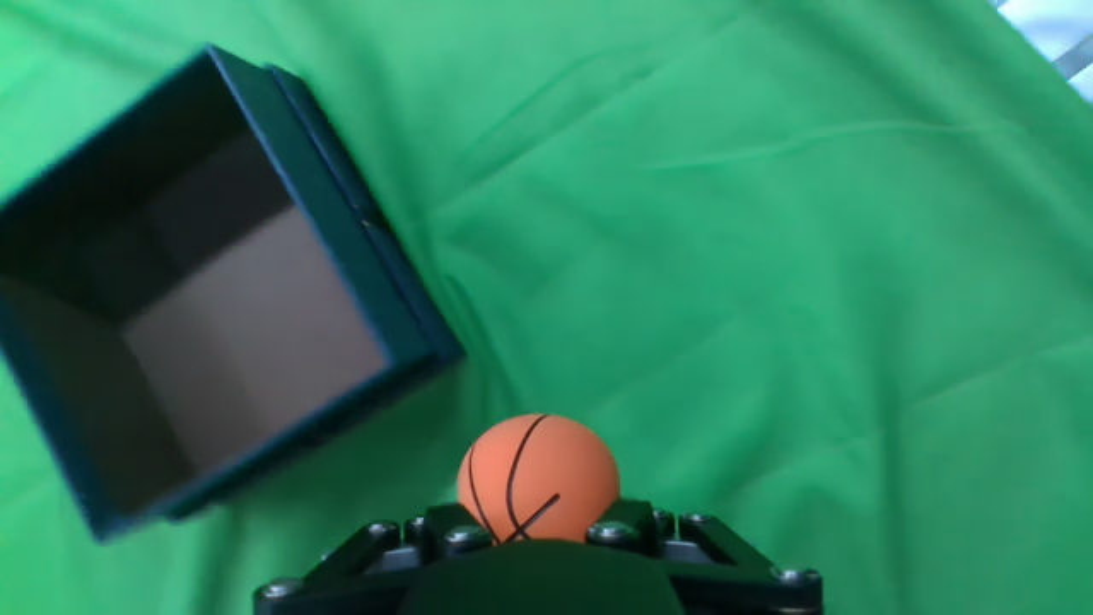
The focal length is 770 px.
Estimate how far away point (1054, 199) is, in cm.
30.8
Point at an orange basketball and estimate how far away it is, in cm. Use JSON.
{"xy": [537, 470], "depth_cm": 16.1}
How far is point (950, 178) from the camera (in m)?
0.32
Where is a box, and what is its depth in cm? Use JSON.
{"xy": [222, 322], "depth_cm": 38.0}
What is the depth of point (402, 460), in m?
0.37
